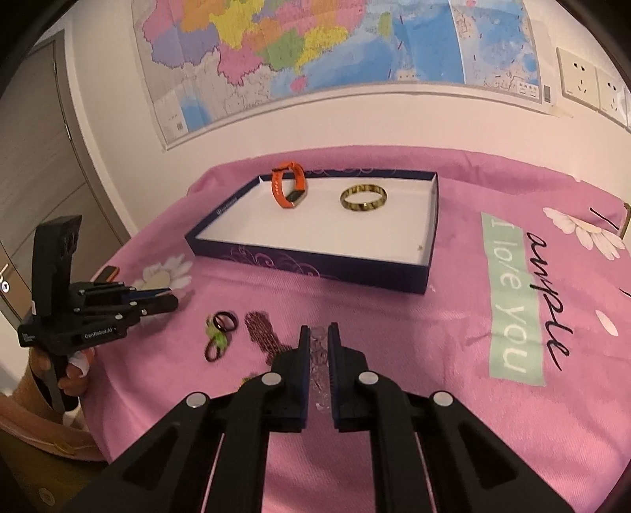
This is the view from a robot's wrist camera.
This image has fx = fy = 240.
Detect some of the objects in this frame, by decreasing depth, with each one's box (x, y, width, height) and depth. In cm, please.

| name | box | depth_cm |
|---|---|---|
| orange smartwatch | [271, 161, 35, 48] | 33.3 |
| green patterned bangle | [340, 184, 47, 28] | 28.3 |
| shallow white box | [186, 170, 253, 124] | 23.3 |
| black hair tie | [212, 311, 27, 22] | 19.6 |
| brown braided cord | [245, 311, 47, 55] | 18.8 |

